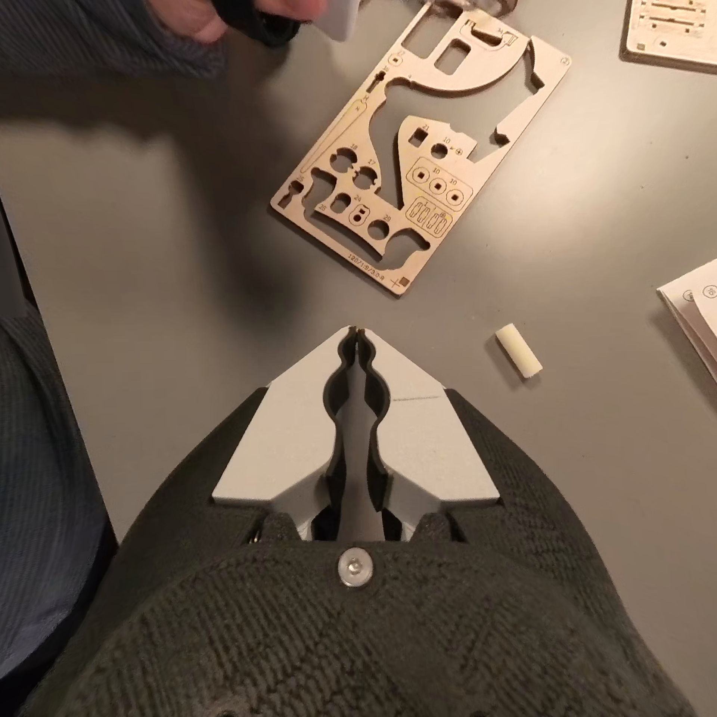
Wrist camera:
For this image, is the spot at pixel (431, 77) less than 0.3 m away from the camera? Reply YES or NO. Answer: YES
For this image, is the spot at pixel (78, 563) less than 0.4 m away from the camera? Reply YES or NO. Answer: YES
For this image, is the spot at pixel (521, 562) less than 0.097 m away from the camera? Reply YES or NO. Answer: YES
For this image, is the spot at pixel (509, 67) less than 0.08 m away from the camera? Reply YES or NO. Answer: NO
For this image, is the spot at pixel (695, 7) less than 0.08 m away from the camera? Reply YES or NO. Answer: NO
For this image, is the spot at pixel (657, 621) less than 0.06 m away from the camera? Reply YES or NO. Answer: NO
